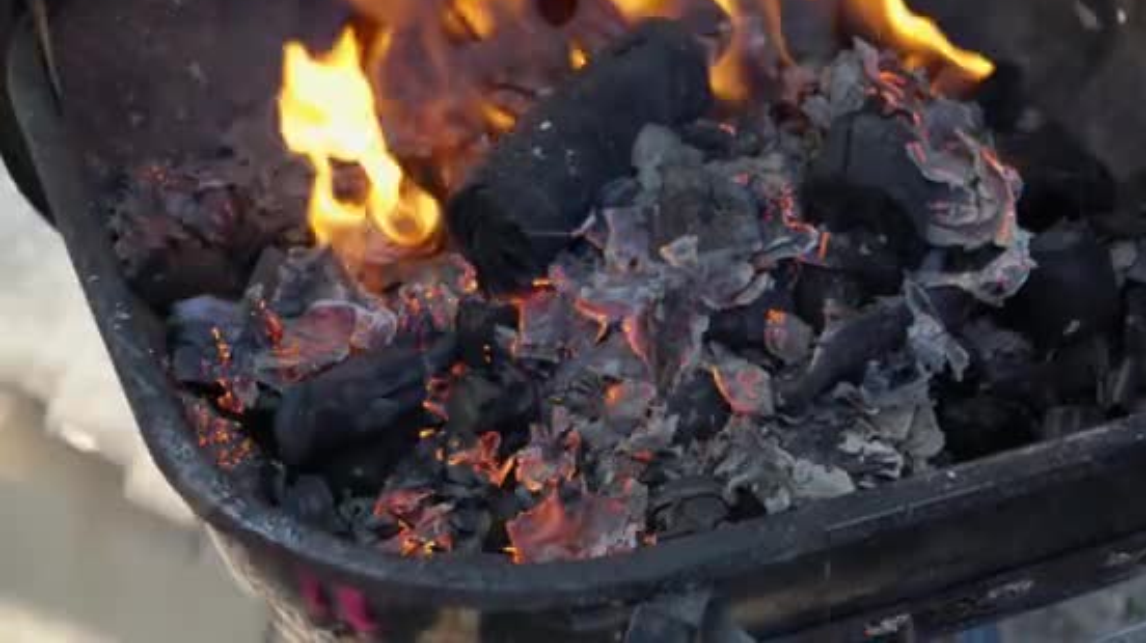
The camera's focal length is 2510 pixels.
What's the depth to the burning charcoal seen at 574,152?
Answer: 798 mm
